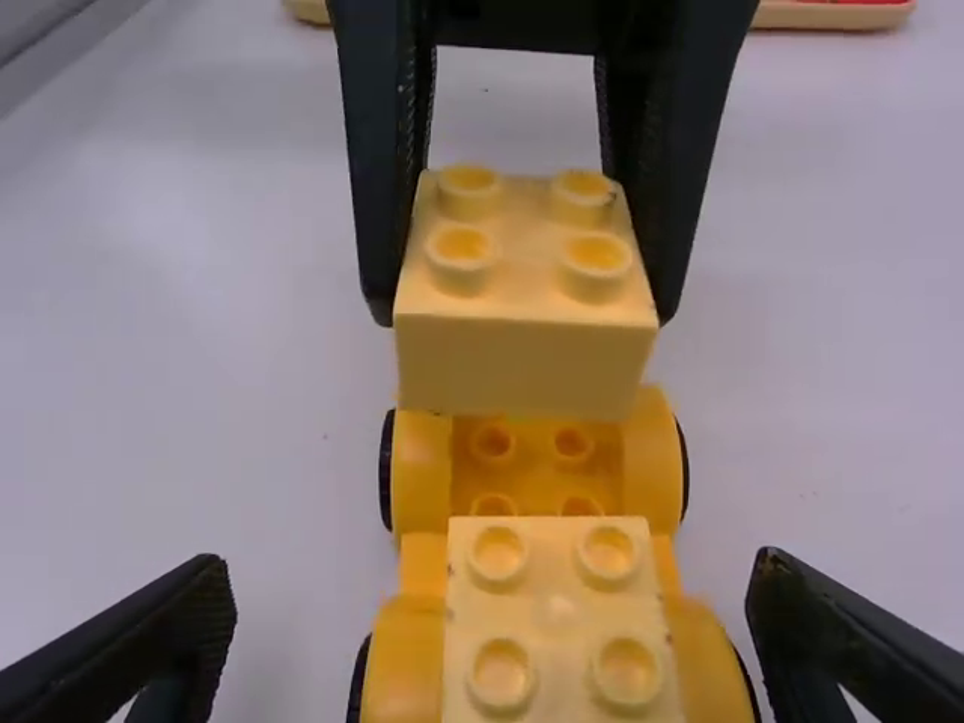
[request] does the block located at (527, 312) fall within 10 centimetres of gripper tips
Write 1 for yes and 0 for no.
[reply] 1
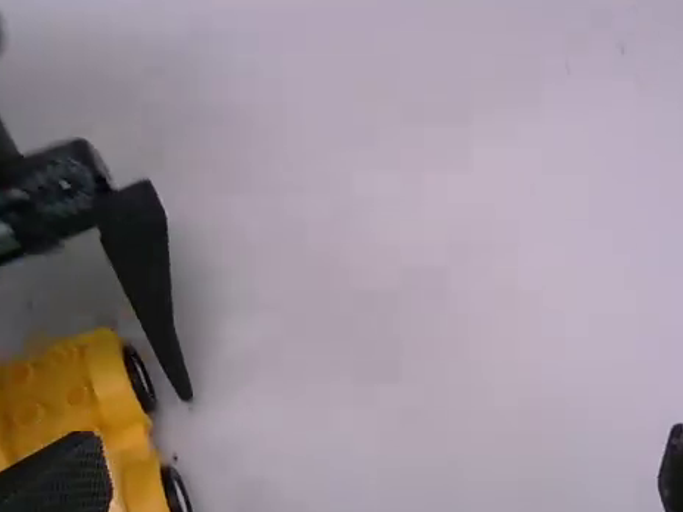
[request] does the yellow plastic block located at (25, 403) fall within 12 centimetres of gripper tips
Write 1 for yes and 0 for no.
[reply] 0
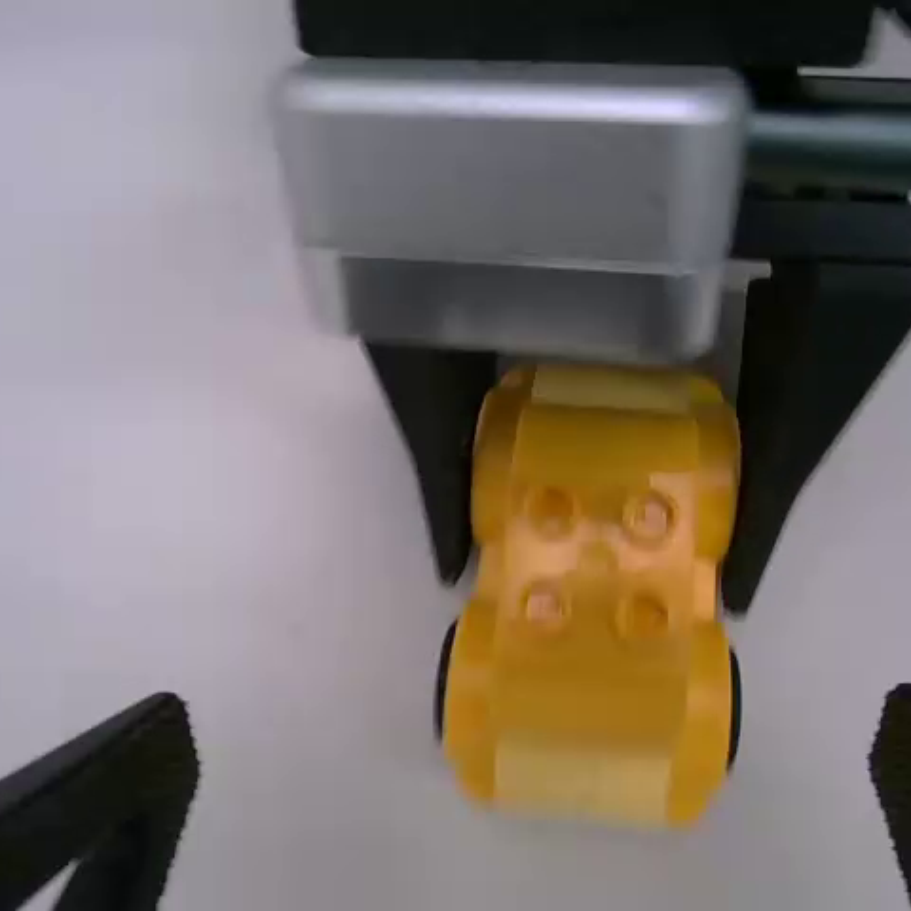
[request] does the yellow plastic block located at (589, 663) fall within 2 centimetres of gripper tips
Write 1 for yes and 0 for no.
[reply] 0
